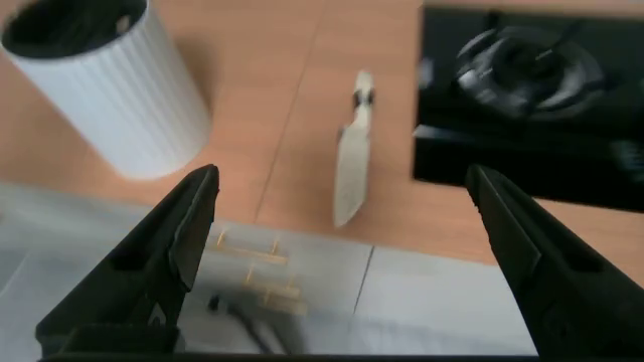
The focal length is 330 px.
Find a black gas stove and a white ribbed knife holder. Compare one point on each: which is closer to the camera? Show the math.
Black gas stove: pixel (532, 91), depth ~ 52.3 cm
White ribbed knife holder: pixel (104, 85), depth ~ 32.9 cm
Comparison: 32.9 < 52.3
Answer: white ribbed knife holder
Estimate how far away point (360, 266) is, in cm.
60.4
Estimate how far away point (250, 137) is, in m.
0.499
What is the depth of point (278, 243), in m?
0.538
